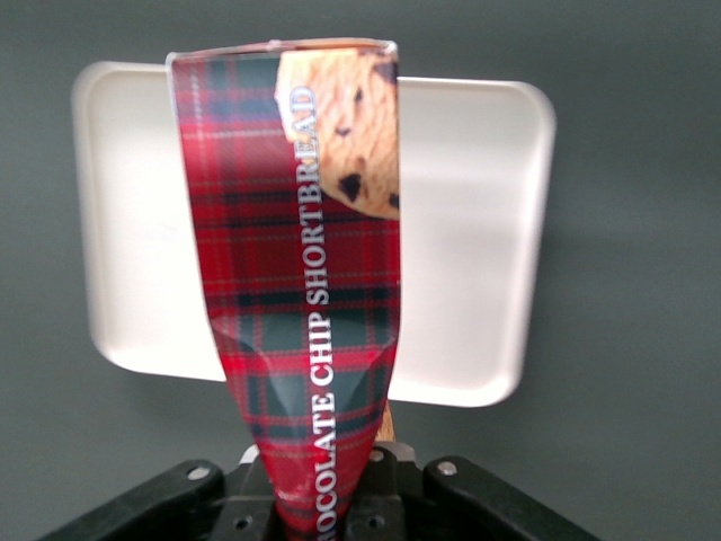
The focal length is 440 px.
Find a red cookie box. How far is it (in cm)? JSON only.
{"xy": [304, 282], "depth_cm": 8.3}
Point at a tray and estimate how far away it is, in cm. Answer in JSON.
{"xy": [473, 227], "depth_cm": 34.0}
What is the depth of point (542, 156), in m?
0.323
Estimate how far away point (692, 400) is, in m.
0.353
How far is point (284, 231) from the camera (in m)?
0.081
